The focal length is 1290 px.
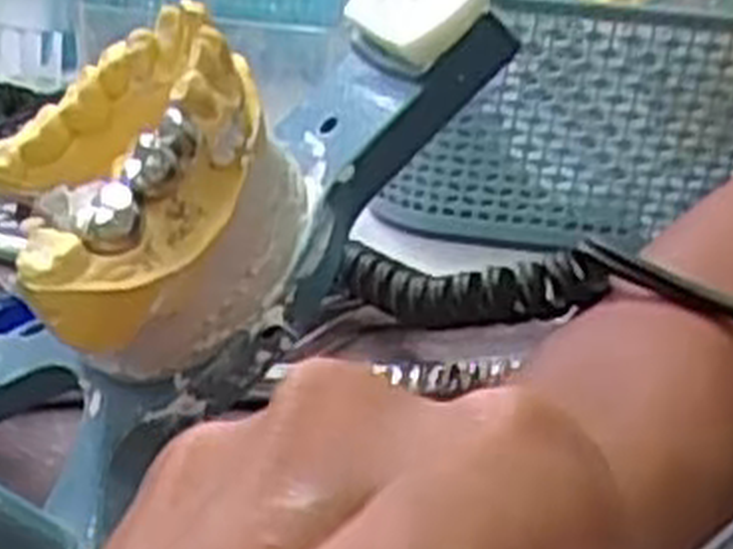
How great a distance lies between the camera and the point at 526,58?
40.8cm

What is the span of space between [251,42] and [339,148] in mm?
198

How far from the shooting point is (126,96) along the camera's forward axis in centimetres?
24.7

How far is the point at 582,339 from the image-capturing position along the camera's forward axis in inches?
11.39

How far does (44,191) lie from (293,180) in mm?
50

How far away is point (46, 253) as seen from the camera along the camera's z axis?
210 millimetres

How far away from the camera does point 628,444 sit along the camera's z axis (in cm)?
24.9

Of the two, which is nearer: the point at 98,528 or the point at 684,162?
the point at 98,528

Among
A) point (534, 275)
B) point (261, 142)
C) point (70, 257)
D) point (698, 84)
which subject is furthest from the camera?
point (698, 84)

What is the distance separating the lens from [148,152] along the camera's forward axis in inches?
8.42

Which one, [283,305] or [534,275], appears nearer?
[283,305]

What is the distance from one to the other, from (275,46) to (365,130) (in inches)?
7.75

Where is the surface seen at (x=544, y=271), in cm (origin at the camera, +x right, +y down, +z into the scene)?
(4.0, 0.0, 31.3)

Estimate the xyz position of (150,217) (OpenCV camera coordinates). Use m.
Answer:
(-0.036, -0.010, 0.215)

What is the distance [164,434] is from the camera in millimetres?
239

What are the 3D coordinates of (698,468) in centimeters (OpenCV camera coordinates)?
(5.9, 3.6, 24.8)

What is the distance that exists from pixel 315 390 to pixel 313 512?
0.066 ft

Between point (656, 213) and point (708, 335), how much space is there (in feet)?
0.55

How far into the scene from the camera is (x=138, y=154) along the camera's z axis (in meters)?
0.21

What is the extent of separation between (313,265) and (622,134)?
207 millimetres

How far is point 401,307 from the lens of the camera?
344 millimetres

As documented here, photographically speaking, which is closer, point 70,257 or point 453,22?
point 70,257

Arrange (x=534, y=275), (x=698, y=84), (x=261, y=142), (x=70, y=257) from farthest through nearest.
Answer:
(x=698, y=84) > (x=534, y=275) > (x=261, y=142) > (x=70, y=257)
